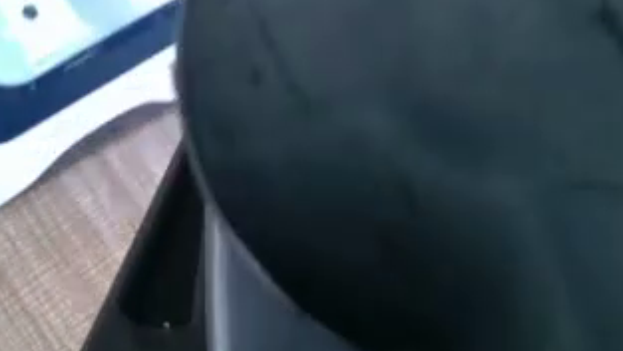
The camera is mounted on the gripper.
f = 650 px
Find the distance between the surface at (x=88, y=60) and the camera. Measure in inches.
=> About 6in.
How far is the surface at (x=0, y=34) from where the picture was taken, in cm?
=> It's about 16cm away.
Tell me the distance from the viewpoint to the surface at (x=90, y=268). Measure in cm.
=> Approximately 21cm.
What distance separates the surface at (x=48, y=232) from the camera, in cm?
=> The camera is 21cm from the surface at (x=48, y=232).
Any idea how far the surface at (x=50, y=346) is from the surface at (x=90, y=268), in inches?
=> About 1in.
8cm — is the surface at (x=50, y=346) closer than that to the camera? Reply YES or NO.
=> NO
